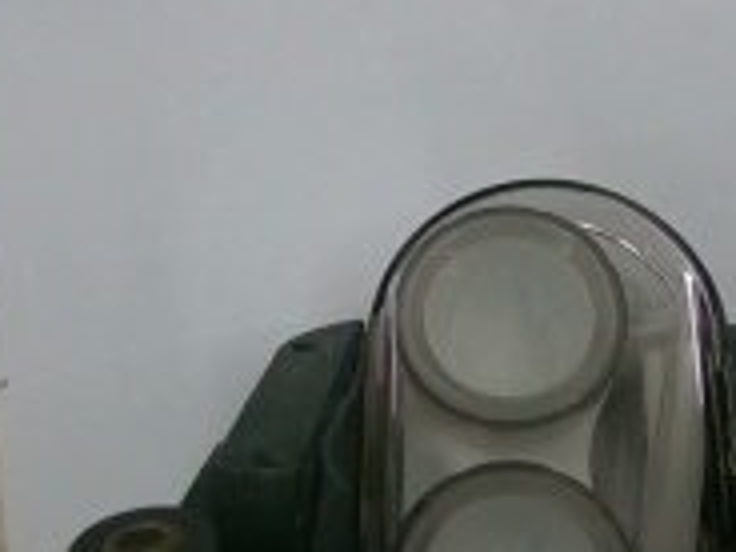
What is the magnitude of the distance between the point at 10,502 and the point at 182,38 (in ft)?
0.239

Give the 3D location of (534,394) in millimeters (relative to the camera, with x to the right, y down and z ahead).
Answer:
(16, 11, 82)

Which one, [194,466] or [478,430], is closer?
[478,430]

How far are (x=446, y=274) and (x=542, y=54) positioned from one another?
58 mm

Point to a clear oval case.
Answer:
(542, 462)

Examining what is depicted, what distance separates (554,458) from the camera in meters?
0.081

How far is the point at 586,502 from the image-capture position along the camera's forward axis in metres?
0.076

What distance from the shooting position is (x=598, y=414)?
8.1 cm

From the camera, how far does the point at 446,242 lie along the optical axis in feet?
0.296

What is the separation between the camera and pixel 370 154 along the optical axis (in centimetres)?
12.9

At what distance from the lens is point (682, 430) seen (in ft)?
0.259

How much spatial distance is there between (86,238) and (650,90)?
8.5 centimetres

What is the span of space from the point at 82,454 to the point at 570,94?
0.279ft

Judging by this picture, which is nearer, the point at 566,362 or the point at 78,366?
the point at 566,362

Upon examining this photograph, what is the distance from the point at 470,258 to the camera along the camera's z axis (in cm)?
8.9

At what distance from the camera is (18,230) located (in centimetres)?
13.2

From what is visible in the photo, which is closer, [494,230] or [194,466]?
[494,230]

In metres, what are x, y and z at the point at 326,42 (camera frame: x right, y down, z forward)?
(-0.006, -0.036, 0.138)
